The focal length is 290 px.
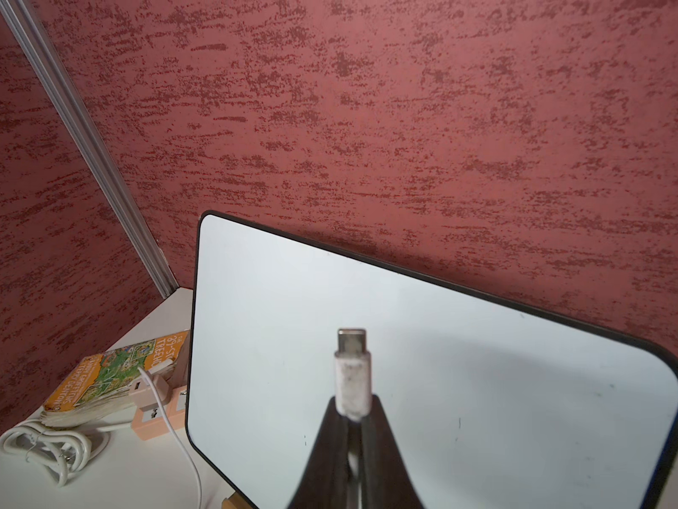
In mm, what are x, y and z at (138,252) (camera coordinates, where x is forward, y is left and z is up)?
(727, 492, 6)

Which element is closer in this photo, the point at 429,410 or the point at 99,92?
the point at 429,410

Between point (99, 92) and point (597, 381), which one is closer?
point (597, 381)

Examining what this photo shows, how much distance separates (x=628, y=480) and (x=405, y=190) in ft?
1.076

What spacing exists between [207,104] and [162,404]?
1.469ft

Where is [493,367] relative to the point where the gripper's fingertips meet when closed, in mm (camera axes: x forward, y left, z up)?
(85, -96, -18)

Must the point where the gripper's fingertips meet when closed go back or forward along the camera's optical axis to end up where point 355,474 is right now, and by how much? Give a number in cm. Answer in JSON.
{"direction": "back", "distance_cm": 1.9}

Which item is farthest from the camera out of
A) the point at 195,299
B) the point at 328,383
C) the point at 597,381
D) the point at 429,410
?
the point at 195,299

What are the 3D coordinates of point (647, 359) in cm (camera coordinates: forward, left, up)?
(14.0, -15.9, -5.0)

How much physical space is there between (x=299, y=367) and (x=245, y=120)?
0.355 m

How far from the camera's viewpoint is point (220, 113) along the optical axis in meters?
0.458

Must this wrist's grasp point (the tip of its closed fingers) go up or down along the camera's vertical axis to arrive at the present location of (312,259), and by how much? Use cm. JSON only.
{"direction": "up", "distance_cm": 4.6}

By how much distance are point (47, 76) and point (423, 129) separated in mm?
671

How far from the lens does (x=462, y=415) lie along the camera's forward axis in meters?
0.194

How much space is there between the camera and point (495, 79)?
294mm

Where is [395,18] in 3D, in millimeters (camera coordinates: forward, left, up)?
(302, -62, 238)

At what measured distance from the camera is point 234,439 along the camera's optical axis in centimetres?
34.3

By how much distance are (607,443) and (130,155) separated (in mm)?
785

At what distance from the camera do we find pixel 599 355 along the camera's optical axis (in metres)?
0.150

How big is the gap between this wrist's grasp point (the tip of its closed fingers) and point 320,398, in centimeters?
18.6

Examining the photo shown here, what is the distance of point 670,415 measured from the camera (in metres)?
0.138

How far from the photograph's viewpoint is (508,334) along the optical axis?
17.4 cm

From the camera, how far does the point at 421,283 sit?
0.202 m

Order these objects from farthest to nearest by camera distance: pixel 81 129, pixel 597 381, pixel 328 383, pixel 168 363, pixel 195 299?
pixel 81 129 → pixel 168 363 → pixel 195 299 → pixel 328 383 → pixel 597 381

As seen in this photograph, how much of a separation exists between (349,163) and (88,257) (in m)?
0.610

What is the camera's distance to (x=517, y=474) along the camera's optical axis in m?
0.179

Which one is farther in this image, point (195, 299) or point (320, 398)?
point (195, 299)
